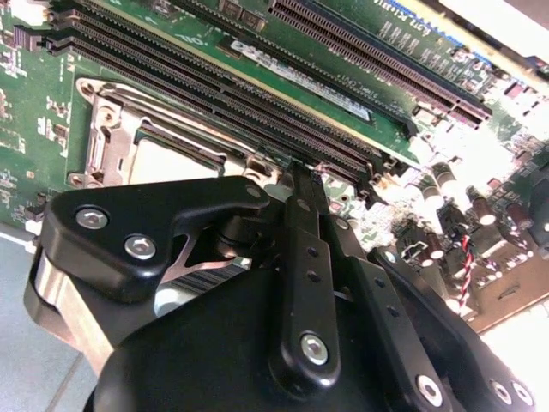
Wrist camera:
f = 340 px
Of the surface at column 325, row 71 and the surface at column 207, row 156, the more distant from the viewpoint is the surface at column 207, row 156.
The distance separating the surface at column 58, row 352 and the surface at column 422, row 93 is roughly 214 millimetres.
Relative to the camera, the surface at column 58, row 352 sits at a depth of 179 millimetres.
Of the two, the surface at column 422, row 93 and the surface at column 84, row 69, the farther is the surface at column 84, row 69.
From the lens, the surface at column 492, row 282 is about 166 millimetres away.
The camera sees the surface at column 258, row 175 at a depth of 158 millimetres.
